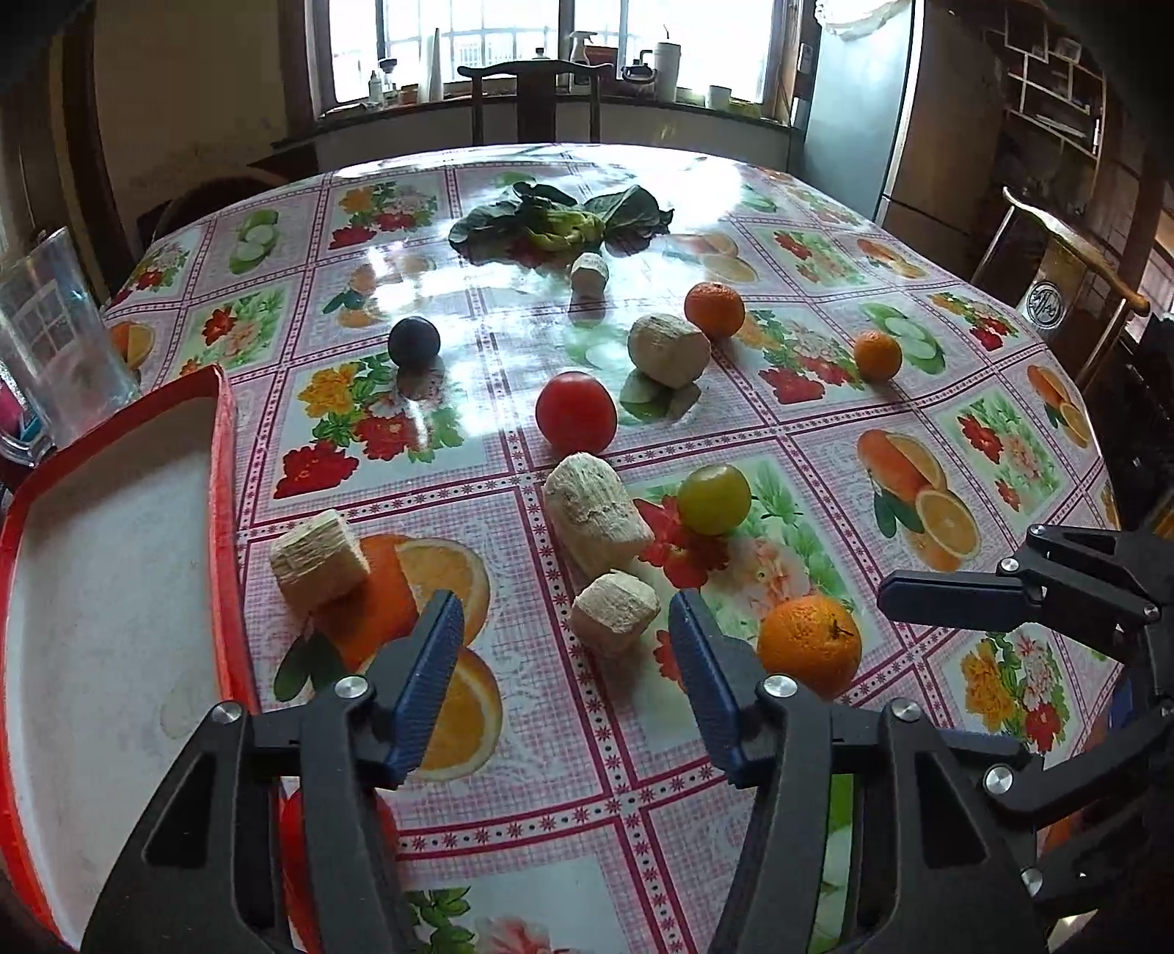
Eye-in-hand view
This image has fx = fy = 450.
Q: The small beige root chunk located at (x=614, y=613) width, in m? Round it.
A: 0.02
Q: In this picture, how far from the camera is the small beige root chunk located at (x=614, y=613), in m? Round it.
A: 0.12
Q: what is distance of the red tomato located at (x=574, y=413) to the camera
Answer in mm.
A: 170
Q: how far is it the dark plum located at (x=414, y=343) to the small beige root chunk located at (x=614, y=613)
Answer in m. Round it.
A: 0.16
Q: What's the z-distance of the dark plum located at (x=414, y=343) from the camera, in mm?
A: 208
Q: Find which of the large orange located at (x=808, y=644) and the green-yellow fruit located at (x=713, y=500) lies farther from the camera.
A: green-yellow fruit
